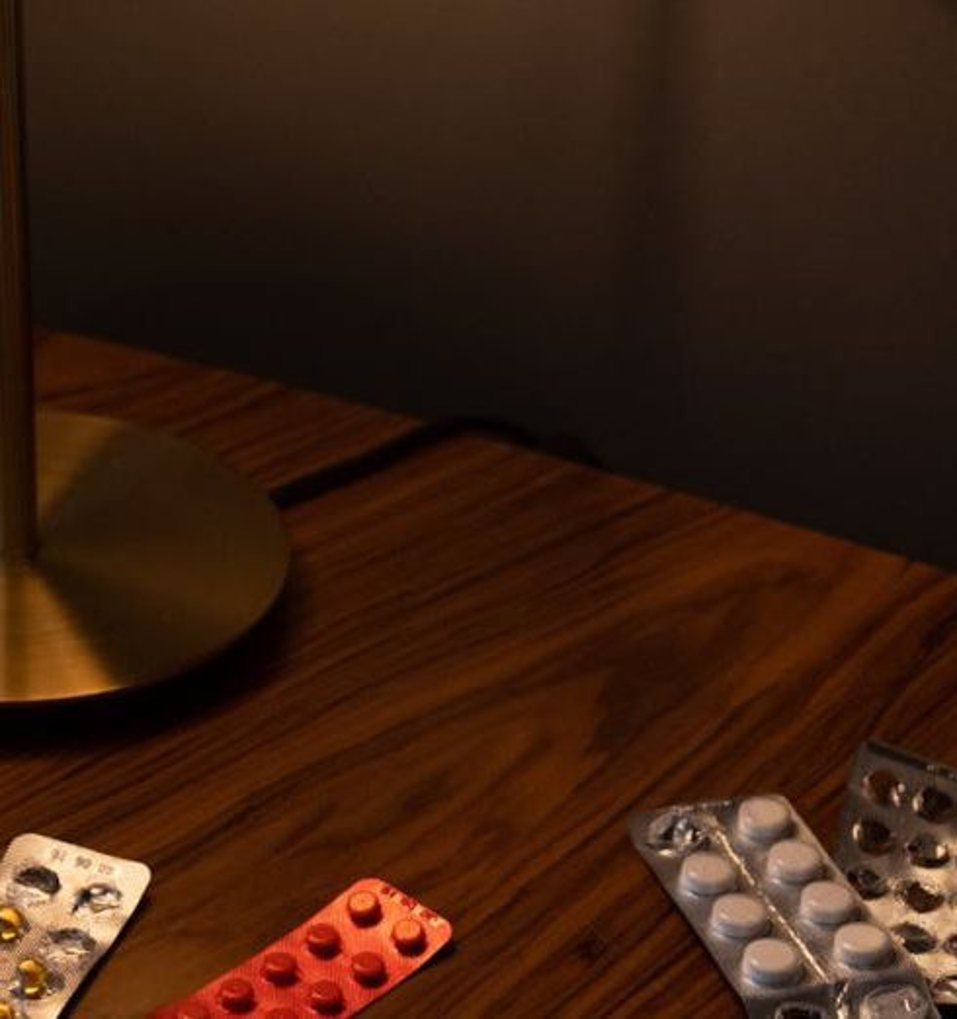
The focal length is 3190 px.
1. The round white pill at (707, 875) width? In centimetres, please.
approximately 1.3 cm
